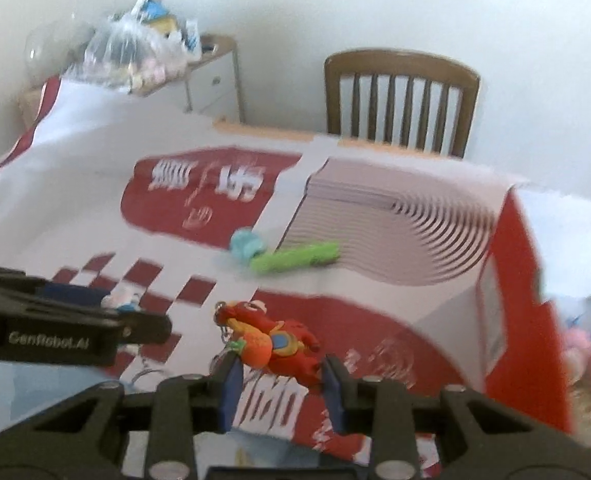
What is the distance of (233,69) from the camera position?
118.1 cm

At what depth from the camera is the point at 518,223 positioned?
24.6cm

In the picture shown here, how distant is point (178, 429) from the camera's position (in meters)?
0.07

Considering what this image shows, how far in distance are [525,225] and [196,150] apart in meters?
0.47

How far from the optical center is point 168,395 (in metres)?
0.08

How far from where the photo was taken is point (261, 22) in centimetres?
109.0

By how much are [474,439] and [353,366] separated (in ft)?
0.72

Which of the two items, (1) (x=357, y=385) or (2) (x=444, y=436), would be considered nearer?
(2) (x=444, y=436)

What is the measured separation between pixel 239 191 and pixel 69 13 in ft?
3.04

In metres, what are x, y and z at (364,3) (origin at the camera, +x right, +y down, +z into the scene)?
(0.206, -0.701, 0.961)

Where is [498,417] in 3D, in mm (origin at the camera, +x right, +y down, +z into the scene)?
(46, 39, 71)

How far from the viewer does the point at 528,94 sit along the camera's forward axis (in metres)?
0.95

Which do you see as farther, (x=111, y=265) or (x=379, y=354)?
(x=111, y=265)

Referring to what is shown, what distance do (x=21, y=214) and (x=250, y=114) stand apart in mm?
970

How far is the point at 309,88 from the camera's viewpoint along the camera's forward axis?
3.901 ft

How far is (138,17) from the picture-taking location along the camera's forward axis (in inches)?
35.59

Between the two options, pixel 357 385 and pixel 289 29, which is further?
pixel 289 29

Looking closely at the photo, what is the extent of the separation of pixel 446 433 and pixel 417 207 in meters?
0.36

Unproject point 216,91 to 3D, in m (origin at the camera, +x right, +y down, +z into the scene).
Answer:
(-0.241, -0.464, 1.107)

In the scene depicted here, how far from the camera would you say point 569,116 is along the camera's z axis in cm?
92.8

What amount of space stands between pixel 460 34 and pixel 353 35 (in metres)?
0.32

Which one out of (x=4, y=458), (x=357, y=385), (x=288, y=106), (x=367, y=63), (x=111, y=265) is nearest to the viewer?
(x=4, y=458)

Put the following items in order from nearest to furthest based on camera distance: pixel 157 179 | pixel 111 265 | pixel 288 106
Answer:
1. pixel 111 265
2. pixel 157 179
3. pixel 288 106
